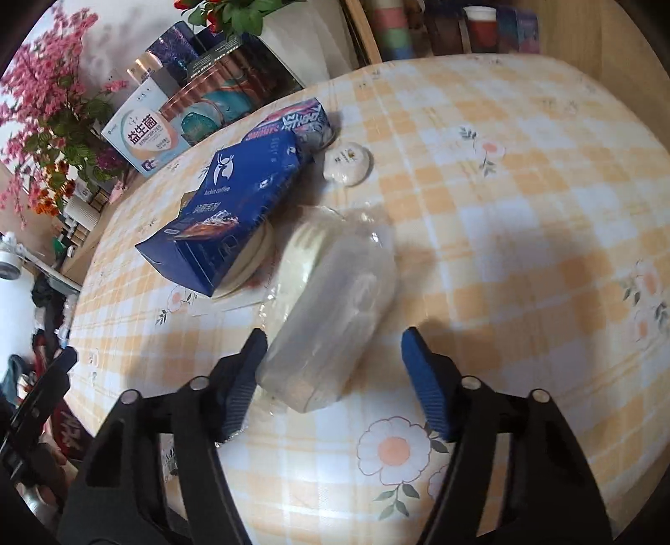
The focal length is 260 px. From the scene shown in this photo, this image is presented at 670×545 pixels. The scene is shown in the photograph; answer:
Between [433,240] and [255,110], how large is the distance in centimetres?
45.6

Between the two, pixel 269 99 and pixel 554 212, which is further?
pixel 269 99

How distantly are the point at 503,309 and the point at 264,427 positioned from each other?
0.16 meters

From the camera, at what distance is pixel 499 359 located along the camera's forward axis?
0.11 m

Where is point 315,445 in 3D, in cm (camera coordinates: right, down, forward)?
(-1.1, 10.0, 12.0)

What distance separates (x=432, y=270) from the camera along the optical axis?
0.15 m

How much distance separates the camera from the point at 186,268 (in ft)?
0.46

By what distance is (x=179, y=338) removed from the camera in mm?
195

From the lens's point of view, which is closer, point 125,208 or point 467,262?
point 467,262

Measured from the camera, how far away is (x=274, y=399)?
0.14 m

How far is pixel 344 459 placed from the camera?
0.366 ft

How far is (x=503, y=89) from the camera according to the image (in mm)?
210

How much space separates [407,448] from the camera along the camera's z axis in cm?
10.5

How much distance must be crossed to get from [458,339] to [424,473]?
0.07m

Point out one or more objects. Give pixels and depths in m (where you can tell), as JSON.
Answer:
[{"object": "clear plastic cup", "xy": [335, 305]}, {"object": "small round white lid", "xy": [347, 161], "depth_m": 0.200}]

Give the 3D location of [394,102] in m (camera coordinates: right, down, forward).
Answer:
(0.069, -0.196, 0.253)

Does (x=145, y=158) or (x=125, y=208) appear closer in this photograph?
(x=125, y=208)

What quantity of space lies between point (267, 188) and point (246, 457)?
0.19m
